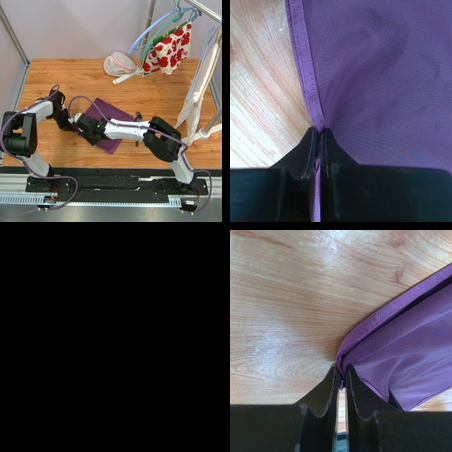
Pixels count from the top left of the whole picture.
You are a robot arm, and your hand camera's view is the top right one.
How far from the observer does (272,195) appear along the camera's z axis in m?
0.032

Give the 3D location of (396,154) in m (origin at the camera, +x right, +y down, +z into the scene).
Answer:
(0.044, 0.035, 0.166)

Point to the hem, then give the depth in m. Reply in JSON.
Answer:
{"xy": [308, 83], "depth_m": 0.136}

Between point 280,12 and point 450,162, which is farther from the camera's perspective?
point 450,162

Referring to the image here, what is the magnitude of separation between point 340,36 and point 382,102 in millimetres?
57

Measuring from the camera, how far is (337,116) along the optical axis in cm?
14.8

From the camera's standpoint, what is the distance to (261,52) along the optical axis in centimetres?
12.7

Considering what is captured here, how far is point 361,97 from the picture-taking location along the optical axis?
14.7cm

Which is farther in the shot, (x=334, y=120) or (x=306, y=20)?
(x=334, y=120)

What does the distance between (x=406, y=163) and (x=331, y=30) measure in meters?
0.120

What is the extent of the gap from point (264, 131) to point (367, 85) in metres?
0.084

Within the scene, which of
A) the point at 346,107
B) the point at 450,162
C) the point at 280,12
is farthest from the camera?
the point at 450,162

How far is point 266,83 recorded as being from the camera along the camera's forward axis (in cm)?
13.5

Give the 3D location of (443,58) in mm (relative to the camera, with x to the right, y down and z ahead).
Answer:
(70, -36, 145)

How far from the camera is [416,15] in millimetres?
131

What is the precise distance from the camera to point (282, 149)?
0.154 m

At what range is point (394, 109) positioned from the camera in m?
0.154

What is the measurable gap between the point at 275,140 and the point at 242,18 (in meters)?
0.089
